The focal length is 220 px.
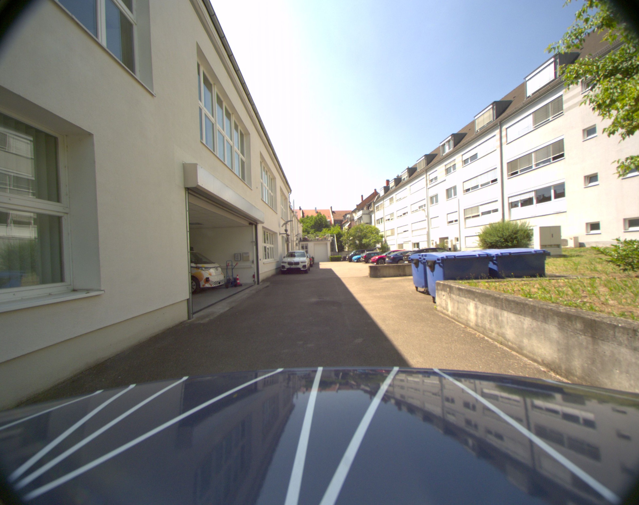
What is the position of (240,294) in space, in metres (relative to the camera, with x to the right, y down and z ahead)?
(-3.47, 1.70, 9.67)

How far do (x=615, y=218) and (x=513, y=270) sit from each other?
15.7 m

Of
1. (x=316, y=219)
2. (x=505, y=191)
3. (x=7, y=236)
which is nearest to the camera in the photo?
(x=7, y=236)

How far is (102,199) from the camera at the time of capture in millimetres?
3383

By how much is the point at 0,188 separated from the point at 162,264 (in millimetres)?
2211

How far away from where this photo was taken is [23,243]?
3.01 meters

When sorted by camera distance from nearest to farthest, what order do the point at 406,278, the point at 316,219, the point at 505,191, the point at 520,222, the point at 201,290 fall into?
the point at 201,290 → the point at 406,278 → the point at 520,222 → the point at 505,191 → the point at 316,219

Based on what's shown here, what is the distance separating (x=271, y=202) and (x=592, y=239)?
21453 millimetres

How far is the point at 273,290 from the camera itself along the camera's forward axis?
1052 centimetres

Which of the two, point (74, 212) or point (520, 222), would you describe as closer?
point (74, 212)

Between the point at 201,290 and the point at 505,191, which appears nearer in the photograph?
the point at 201,290

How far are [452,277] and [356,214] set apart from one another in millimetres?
63877

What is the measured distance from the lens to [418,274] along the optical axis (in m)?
7.14

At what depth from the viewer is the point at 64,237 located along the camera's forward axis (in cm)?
319

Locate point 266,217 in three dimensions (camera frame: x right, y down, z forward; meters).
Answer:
(-3.34, -2.28, 13.79)

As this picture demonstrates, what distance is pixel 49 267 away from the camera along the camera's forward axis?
3.23 meters

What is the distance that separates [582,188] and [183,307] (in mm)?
23343

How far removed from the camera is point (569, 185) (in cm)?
1545

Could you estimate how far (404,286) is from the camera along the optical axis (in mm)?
9757

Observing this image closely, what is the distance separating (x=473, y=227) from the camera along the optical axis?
2396 centimetres

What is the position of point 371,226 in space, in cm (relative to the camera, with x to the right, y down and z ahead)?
(1118, -625, 4907)

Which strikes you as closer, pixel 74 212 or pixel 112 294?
pixel 74 212

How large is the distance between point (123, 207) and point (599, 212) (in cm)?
2322
